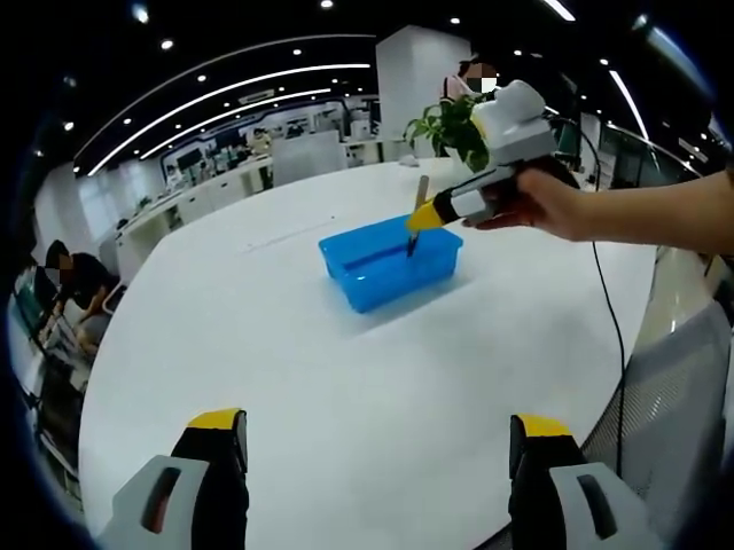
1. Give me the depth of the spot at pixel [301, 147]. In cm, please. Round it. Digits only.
128
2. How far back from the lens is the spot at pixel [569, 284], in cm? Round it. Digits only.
30
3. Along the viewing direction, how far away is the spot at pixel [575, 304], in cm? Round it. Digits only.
27
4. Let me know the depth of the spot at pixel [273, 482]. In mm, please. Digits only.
145
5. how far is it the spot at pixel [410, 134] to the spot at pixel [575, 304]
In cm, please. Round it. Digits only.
64
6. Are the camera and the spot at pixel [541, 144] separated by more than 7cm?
yes
